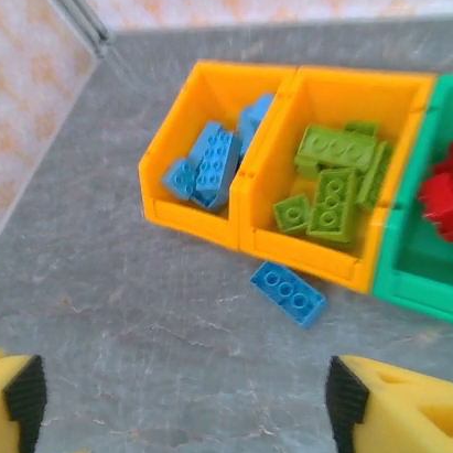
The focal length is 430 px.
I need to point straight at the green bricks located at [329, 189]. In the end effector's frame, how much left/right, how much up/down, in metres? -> right: 0.130m; down: 0.077m
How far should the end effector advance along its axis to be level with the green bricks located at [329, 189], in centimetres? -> 28.9cm
